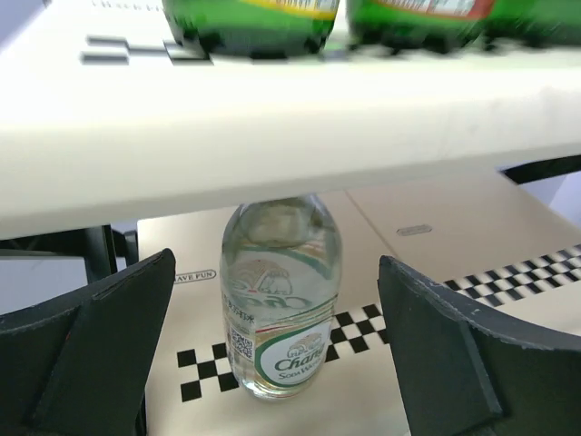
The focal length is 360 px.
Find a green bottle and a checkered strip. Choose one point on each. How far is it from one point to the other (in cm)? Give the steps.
Green bottle: at (440, 26), depth ~ 13.8 cm
Checkered strip: at (358, 331), depth ~ 27.2 cm
Gap across the image ~ 16.1 cm
Depth gap = 27.2 - 13.8 = 13.4 cm
Total distance = sqrt(gap across the image**2 + depth gap**2) = sqrt(16.1**2 + 13.4**2) = 20.9 cm
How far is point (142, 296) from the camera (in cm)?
11.8
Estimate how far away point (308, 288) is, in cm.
16.6
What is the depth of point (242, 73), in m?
0.10
